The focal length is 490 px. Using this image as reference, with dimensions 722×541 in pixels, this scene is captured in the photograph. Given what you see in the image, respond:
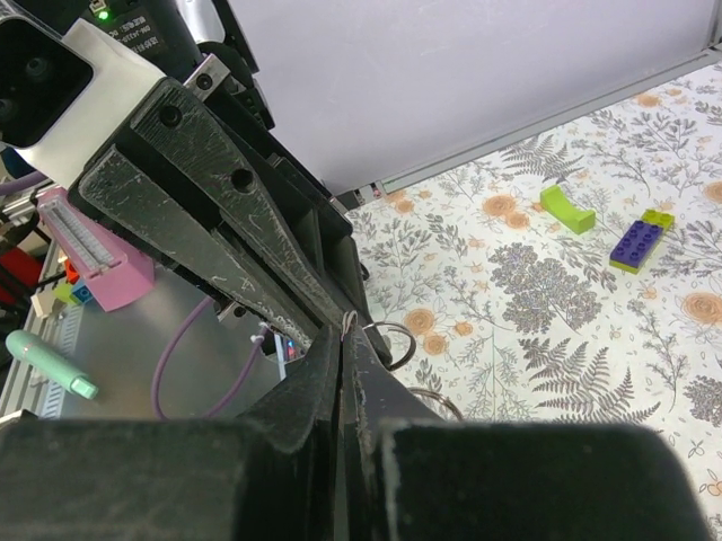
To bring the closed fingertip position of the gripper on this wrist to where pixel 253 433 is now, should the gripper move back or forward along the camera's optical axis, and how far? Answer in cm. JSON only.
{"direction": "back", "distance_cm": 11.5}

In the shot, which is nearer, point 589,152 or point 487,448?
point 487,448

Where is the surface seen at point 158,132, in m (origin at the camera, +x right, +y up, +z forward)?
(-0.070, 0.047, 0.165)

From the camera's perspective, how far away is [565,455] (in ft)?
0.104

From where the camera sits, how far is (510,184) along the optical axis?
2.389ft

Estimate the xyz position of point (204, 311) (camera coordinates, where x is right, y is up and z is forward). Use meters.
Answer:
(-0.239, -0.063, 0.735)

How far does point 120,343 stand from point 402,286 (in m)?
0.449

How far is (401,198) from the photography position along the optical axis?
78.0 centimetres

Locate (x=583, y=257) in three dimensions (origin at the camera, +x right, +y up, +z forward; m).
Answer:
(0.272, 0.016, 0.605)

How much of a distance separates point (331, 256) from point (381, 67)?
0.628 meters

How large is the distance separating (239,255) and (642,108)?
790mm

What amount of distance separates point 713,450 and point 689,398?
0.050 m

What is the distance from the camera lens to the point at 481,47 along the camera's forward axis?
0.777 metres

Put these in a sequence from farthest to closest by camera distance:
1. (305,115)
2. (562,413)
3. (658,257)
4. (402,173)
(402,173)
(305,115)
(658,257)
(562,413)

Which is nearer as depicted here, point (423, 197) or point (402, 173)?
point (423, 197)

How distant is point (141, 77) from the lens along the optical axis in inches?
6.55

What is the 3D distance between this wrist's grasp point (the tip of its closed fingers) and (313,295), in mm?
21

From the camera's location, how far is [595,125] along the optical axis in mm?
762

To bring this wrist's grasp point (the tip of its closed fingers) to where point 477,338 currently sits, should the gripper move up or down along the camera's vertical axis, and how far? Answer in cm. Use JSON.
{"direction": "down", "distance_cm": 6.0}

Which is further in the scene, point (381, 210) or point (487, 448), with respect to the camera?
point (381, 210)

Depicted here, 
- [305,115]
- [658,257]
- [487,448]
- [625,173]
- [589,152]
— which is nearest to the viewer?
[487,448]

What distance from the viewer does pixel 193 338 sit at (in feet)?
2.311

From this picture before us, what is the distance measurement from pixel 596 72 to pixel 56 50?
2.987 ft

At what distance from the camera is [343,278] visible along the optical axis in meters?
0.205

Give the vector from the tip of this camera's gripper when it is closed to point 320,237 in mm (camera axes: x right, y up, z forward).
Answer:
(-12, 35, 67)

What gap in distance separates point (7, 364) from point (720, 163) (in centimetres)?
257.3

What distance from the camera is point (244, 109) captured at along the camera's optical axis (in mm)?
203
